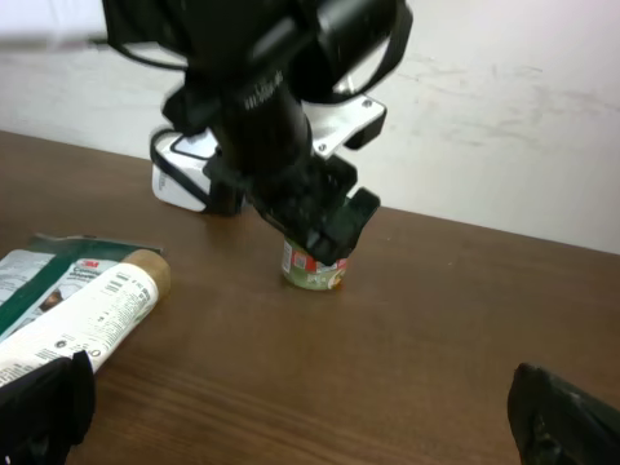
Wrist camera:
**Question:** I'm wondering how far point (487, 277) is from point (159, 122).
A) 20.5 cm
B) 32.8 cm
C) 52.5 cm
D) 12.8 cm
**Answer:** C

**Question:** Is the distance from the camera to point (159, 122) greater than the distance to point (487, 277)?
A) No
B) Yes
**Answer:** B

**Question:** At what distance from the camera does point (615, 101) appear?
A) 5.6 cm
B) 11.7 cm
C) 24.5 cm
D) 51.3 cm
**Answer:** D

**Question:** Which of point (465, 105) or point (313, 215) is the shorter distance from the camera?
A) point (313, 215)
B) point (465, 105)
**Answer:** A

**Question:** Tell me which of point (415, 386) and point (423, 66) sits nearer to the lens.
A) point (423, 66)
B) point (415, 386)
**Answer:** B

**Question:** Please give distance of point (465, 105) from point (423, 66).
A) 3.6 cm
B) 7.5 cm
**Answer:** B

